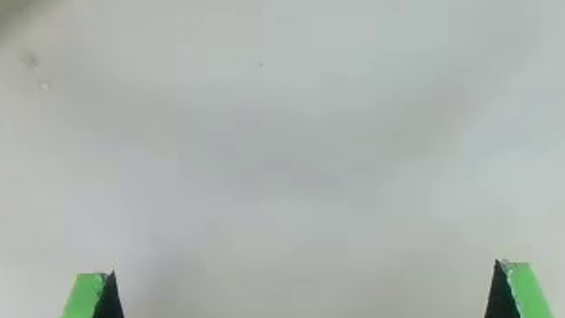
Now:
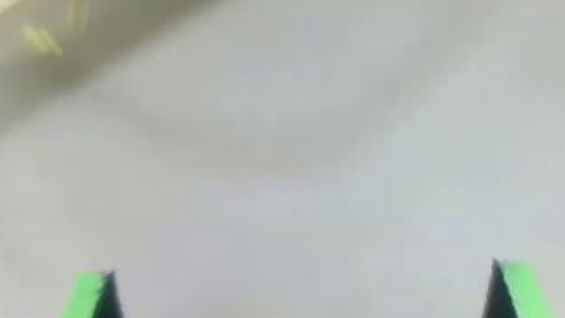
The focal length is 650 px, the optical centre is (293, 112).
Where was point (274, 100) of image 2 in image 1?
[314, 51]
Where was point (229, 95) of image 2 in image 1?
[236, 45]
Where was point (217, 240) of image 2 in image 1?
[224, 293]
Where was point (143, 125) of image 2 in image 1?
[98, 102]
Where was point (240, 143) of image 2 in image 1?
[257, 129]
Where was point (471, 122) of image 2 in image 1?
out of view
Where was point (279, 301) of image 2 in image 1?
out of view
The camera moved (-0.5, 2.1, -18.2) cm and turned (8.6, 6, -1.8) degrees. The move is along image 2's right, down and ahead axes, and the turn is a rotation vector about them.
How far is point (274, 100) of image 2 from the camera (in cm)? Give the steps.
Same point in image 1: (314, 51)
Lens distortion: small
Without the rotation = (314, 51) rotated by (-8.6, -6, 1.8) degrees = (246, 148)
Disparity in y = 148 - 100 = 48 px
Pixels from centre = 148 - 112 = 36 px
Depth = (focal length * move down - pixels from centre * move ahead) / disparity = (650 * 2.1 - 36 * (-18.2)) / 48 = (1365 - (-655.2)) / 48 = 2020.2 / 48 = 42.1 cm
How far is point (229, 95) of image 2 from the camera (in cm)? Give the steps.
Same point in image 1: (236, 45)
Lens distortion: small
Without the rotation = (236, 45) rotated by (-8.6, -6, 1.8) degrees = (167, 140)
Disparity in x = 167 - 229 = -62 px
Pixels from centre = 167 - 293 = -126 px
Depth = (focal length * move right - pixels from centre * move ahead) / disparity = (650 * (-0.5) - (-126) * (-18.2)) / (-62) = (-325 - 2293.2) / (-62) = -2618.2 / (-62) = 42.2 cm
